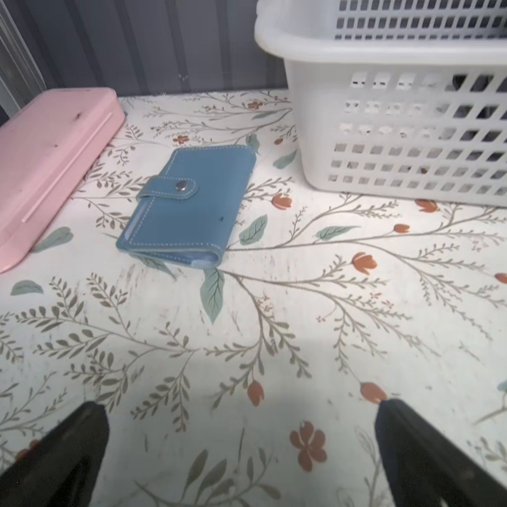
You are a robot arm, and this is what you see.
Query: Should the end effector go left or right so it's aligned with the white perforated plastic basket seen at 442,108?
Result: It's right for the white perforated plastic basket seen at 442,108.
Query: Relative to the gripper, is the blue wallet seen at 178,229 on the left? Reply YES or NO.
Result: YES
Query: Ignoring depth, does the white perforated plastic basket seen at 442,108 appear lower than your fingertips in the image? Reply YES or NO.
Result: NO.
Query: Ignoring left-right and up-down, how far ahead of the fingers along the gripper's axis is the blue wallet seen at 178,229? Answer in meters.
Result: Around 0.108 m to go.
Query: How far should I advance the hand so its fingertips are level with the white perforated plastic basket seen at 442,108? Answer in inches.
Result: 4.0 in forward.
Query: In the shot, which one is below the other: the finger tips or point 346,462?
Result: Point 346,462 appears below the finger tips in the shot.
